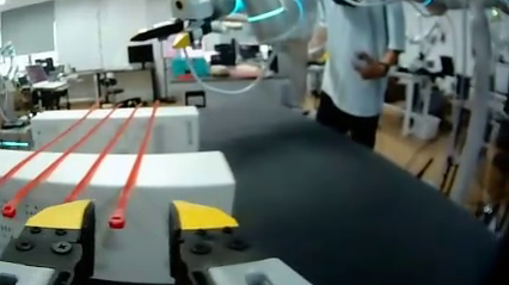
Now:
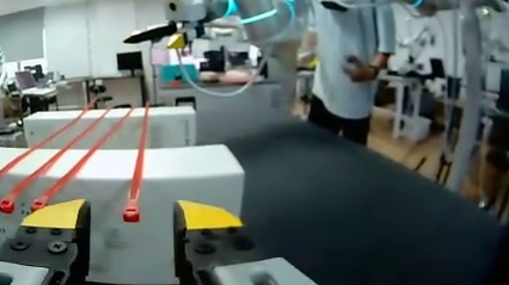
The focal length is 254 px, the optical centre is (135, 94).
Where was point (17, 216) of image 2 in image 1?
[22, 217]
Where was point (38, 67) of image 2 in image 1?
[49, 60]
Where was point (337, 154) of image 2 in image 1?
[341, 156]
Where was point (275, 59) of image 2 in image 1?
[285, 53]
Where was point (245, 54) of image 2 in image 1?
[256, 47]
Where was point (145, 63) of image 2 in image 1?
[156, 56]
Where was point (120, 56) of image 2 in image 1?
[130, 49]
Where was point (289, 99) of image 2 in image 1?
[299, 94]
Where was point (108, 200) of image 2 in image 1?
[104, 205]
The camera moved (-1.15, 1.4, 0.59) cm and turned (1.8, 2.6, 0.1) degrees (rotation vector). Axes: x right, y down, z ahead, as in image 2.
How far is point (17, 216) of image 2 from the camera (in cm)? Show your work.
Same point in image 1: (22, 217)
Lens distortion: too large to triangulate
Depth by eye ≈ 17.5 cm
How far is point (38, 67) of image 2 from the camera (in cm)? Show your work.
Same point in image 1: (49, 60)
Lens distortion: too large to triangulate
Depth by eye ≈ 550.9 cm
